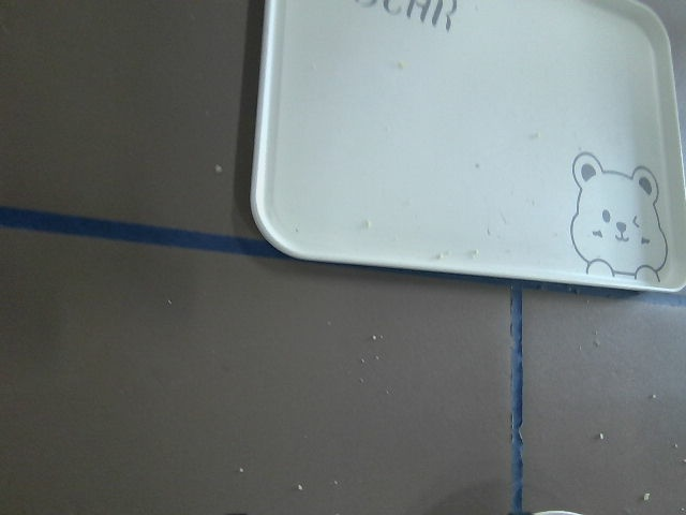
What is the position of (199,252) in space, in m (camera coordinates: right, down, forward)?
(-0.077, -0.004, 0.266)

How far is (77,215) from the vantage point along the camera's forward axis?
244 millimetres

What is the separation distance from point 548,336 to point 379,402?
14.3 centimetres

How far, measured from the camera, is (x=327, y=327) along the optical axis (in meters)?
0.290

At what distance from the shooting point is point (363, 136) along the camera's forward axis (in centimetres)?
31.6

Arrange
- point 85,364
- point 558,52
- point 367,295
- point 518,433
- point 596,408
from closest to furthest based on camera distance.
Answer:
point 85,364, point 367,295, point 518,433, point 596,408, point 558,52

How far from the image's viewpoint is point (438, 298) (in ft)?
1.064

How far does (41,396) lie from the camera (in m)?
0.228

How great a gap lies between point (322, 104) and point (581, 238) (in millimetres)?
225

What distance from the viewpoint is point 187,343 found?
257mm

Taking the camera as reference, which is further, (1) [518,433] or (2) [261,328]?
(1) [518,433]

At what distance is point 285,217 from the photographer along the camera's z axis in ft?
0.940

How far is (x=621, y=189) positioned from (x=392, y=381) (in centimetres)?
26.4

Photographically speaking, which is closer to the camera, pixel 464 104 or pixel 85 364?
pixel 85 364

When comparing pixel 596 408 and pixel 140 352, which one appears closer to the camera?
pixel 140 352

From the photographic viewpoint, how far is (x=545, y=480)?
340 millimetres

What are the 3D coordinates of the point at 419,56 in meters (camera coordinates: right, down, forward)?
(0.052, -0.141, 0.344)

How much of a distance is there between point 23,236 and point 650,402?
44.2 centimetres

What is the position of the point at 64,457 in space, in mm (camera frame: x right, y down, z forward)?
(-128, 90, 228)

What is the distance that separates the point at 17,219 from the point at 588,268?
1.225 ft

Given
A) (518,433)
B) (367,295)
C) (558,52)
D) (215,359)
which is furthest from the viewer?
(558,52)

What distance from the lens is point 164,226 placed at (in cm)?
26.1

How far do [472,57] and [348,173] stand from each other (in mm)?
142
